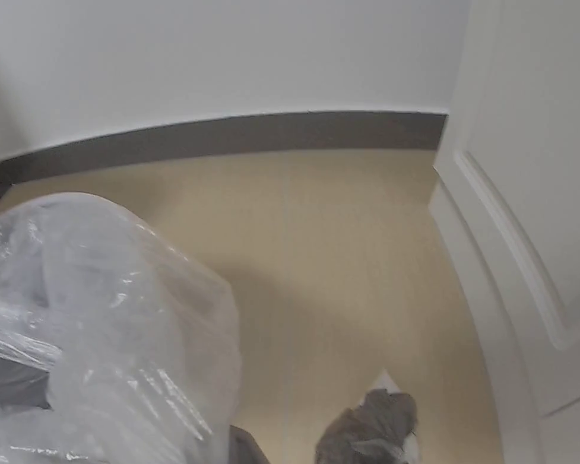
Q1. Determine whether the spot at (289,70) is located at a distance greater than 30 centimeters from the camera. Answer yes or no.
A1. yes

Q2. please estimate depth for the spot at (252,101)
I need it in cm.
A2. around 63.1 centimeters

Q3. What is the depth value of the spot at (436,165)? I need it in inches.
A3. around 19.7 inches

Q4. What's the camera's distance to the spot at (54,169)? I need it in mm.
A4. around 676 millimeters

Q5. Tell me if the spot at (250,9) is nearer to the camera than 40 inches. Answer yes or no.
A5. yes

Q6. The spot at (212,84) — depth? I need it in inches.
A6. around 23.5 inches

